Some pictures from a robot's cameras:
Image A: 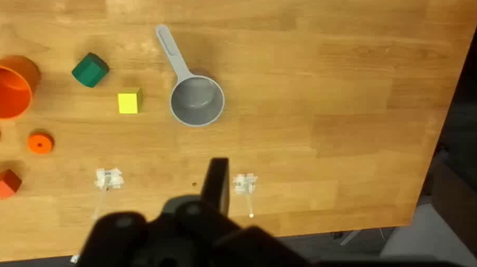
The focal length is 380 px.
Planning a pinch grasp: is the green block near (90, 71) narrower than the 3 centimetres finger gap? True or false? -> false
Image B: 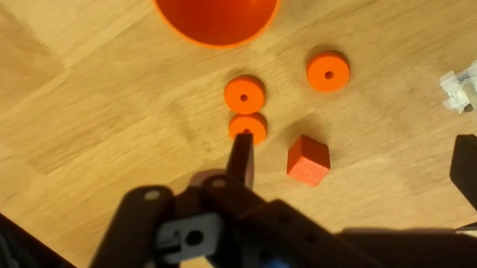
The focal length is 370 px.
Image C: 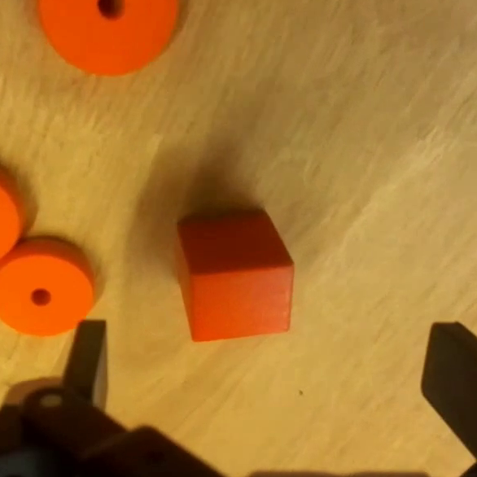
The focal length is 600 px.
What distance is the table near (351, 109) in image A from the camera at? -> 74.1 centimetres
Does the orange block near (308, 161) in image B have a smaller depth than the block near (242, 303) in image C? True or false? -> false
